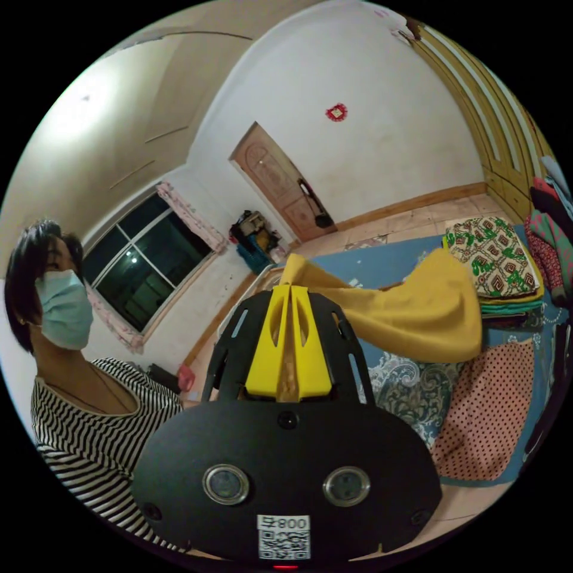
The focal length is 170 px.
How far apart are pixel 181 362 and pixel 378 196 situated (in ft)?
19.689

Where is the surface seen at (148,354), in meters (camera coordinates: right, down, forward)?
(-3.576, 1.631, 3.211)

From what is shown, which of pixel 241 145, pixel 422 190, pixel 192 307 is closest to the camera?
pixel 422 190

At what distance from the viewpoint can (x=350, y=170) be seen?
2.458 metres

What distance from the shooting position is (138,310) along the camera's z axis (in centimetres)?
330.6

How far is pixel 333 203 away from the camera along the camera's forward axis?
316.8 centimetres

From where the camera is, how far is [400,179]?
82.56 inches

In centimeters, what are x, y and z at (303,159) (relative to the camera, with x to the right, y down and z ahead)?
(29.5, -258.1, 269.9)

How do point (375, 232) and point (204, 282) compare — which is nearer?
point (375, 232)

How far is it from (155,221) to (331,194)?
453.3 centimetres

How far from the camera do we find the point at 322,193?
10.251ft

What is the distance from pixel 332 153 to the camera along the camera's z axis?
2348mm

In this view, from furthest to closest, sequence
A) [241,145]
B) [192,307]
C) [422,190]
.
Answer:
[192,307] → [241,145] → [422,190]

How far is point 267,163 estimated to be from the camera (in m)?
3.094

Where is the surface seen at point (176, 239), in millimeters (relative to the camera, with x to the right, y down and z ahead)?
(-3090, -1419, 3911)

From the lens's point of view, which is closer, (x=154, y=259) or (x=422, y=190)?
(x=422, y=190)

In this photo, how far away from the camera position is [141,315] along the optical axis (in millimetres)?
3356

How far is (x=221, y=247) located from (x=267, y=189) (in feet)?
6.592

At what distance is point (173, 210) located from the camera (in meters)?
3.761

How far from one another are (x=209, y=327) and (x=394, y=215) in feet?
16.772

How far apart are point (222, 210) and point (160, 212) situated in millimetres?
1856

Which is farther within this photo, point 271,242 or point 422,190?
point 271,242

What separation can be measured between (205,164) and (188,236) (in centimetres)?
206.4
